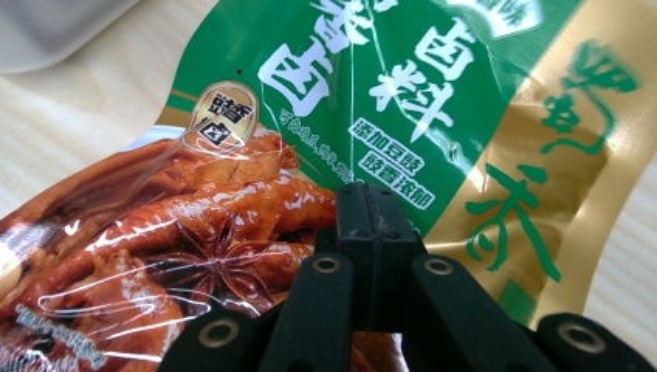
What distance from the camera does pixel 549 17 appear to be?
14.3 centimetres

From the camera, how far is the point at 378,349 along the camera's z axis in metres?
0.081

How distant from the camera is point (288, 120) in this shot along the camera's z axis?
115 millimetres

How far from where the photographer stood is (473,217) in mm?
115

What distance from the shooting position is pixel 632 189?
131 mm

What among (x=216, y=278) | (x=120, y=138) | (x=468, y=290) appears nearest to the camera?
(x=468, y=290)

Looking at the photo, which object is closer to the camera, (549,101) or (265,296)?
(265,296)

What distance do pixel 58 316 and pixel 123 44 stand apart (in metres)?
0.091

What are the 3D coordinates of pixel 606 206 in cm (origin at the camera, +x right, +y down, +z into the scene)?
(10.5, 0.8, 12.6)

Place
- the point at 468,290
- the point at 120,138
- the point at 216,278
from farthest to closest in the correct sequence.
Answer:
1. the point at 120,138
2. the point at 216,278
3. the point at 468,290

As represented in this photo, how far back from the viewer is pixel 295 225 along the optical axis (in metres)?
0.088

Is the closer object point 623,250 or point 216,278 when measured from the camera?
point 216,278

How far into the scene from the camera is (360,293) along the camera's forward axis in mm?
77

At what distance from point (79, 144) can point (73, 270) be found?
1.61 inches

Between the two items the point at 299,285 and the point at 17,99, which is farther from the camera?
the point at 17,99

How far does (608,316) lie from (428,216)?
0.242 feet

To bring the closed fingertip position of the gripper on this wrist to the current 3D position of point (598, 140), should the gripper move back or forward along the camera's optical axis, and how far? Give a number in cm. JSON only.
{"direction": "forward", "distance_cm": 1.9}

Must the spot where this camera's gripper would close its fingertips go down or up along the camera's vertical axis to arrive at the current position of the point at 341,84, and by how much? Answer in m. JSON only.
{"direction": "up", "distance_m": 0.043}

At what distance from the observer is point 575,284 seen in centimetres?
11.6

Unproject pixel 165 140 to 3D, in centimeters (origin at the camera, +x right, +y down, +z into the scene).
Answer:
(-5.3, -1.5, 10.9)

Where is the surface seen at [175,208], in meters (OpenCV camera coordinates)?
(-0.045, 0.007, 0.098)

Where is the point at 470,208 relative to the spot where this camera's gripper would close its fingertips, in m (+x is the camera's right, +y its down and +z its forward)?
(0.040, 0.001, 0.003)

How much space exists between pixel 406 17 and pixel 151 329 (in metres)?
0.135

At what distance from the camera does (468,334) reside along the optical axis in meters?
0.051

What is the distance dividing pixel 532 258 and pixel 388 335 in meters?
0.066

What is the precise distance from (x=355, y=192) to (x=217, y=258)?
1.75 inches

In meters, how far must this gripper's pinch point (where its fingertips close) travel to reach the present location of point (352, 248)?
0.039
